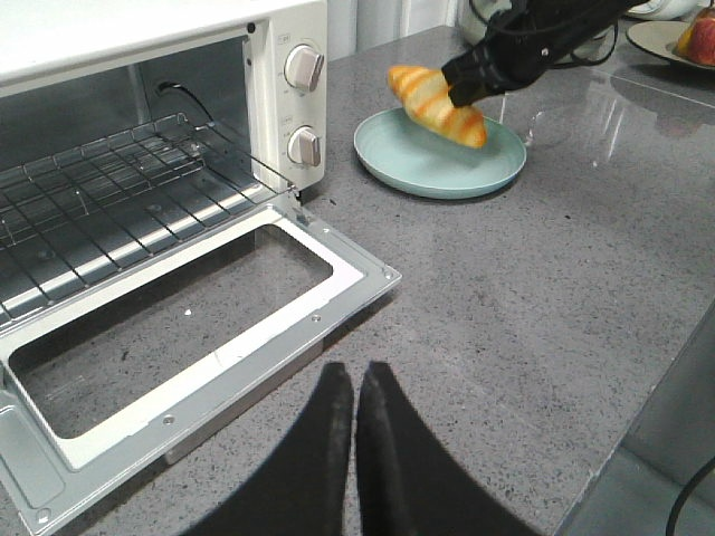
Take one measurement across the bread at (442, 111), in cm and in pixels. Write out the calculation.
Actual size ≈ 13.0 cm
Opposite edges: (397, 66), (477, 147)
Size in pixels = sqrt((477 - 397)^2 + (147 - 66)^2) = 114 px
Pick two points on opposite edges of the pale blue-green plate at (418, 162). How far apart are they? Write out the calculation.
Actual size ≈ 19.2 cm
Opposite edges: (354, 145), (522, 165)
Size in pixels = sqrt((522 - 354)^2 + (165 - 145)^2) = 169 px
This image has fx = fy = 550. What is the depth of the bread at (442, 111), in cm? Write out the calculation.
Distance from the camera = focal length * actual size / size in pixels = 550 * 13.0 / 114 = 62.7 cm
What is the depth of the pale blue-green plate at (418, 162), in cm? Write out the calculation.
Distance from the camera = focal length * actual size / size in pixels = 550 * 19.2 / 169 = 62.5 cm
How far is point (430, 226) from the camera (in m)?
0.552
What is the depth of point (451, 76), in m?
0.558
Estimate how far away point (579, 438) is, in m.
0.374
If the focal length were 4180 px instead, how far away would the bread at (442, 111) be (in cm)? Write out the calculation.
Distance from the camera = focal length * actual size / size in pixels = 4180 * 13.0 / 114 = 476.7 cm
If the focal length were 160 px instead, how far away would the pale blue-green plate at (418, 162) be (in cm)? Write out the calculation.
Distance from the camera = focal length * actual size / size in pixels = 160 * 19.2 / 169 = 18.2 cm
